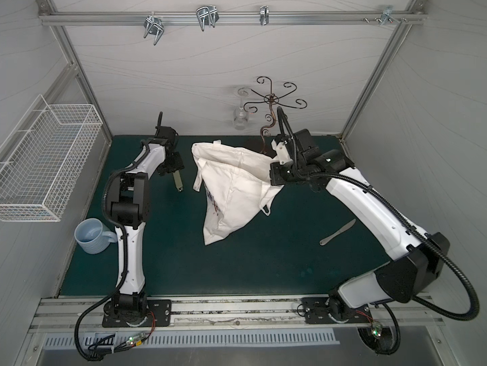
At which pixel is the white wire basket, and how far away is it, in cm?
(30, 177), 69.0 cm
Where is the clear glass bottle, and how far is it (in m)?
(240, 121), 1.027 m
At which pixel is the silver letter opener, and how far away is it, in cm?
(322, 242), 89.8 cm
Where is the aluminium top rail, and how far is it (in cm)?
(45, 18), 79.0 cm
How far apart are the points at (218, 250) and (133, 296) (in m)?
0.33
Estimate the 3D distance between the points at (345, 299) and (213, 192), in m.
0.46
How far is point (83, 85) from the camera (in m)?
1.01
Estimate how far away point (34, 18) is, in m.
0.78
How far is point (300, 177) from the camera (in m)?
0.62
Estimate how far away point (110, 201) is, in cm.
60.5
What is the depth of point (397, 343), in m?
0.70
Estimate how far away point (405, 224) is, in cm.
44.1
